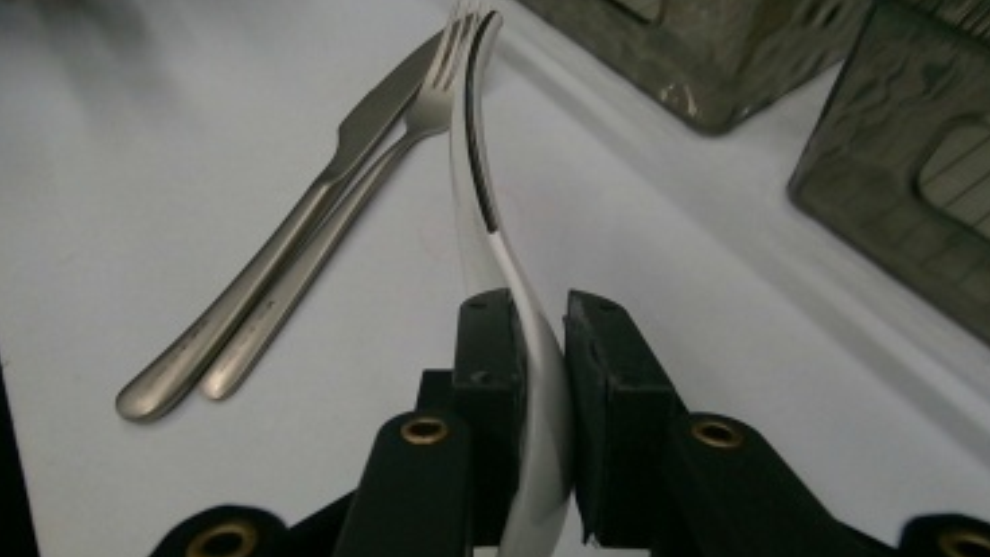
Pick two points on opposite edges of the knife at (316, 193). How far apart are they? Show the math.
Physical size ≈ 19.9 cm
Opposite edges: (133, 418), (438, 45)
Size in pixels = √((438 - 133)² + (418 - 45)²) = 482 px
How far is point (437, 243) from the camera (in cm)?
21.5
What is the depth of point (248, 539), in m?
0.058
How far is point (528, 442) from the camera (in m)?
0.086
